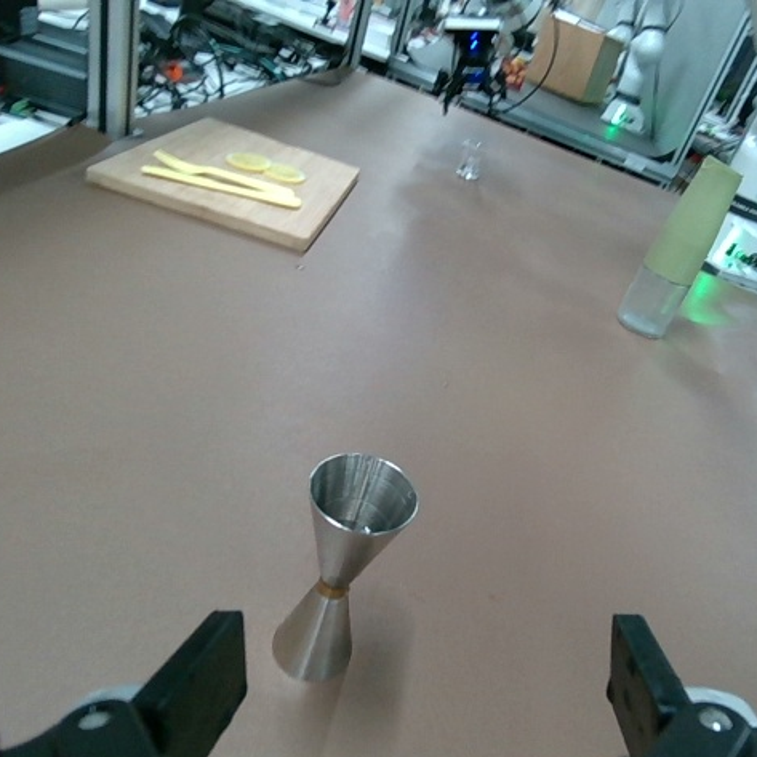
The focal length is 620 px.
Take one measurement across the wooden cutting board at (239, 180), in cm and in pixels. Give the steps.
Actual size ≈ 24.2 cm
Edge pixels: (138, 146), (334, 212)
Size in pixels = √((334 − 138)² + (212 − 146)²) = 207 px
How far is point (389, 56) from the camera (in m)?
2.293
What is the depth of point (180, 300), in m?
0.543
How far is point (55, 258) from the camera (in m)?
0.531
